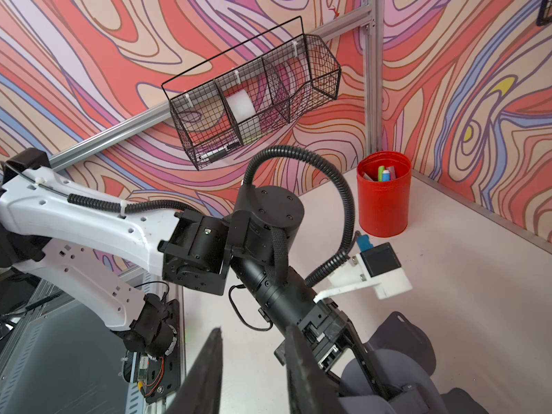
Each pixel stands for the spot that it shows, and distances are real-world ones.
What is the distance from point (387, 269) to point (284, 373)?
0.996ft

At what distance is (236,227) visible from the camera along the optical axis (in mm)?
237

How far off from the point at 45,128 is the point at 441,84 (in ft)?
2.984

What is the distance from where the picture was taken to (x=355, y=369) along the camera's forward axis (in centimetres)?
23.5

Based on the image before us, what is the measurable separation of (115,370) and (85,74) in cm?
61.8

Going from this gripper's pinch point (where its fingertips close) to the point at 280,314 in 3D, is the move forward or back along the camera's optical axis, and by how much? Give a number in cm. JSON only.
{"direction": "forward", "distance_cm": 15.4}

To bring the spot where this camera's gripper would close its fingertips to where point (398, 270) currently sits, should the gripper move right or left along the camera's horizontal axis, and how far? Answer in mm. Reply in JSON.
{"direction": "right", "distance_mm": 127}

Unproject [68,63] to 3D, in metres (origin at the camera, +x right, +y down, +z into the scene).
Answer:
(-0.436, -0.282, 0.450)

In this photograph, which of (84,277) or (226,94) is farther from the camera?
(226,94)

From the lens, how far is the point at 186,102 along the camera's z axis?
1.766ft

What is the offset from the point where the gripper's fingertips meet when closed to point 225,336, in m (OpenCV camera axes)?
(-0.106, 0.213, 0.403)

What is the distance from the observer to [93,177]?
0.574 m

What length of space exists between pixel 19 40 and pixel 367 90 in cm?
83.9

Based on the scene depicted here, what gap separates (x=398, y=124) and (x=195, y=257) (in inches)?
27.91

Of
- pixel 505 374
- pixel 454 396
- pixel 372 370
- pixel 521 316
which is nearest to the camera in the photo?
pixel 372 370

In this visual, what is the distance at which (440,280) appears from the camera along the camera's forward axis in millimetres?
477

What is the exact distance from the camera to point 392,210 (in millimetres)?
524

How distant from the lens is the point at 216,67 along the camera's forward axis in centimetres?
54.5

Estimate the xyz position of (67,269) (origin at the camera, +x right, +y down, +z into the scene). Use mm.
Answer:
(-303, 85, 310)

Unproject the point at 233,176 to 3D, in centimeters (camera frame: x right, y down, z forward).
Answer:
(-13.7, -9.0, 71.4)

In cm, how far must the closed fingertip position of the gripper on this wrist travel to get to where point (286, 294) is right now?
16.2

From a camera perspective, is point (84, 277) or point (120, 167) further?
point (120, 167)

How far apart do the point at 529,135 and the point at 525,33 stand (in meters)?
0.156

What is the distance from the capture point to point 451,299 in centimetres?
44.9

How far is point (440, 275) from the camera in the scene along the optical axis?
484 millimetres

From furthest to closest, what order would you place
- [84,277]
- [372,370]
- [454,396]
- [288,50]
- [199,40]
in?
[288,50]
[199,40]
[84,277]
[454,396]
[372,370]

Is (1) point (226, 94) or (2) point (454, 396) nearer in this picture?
(2) point (454, 396)
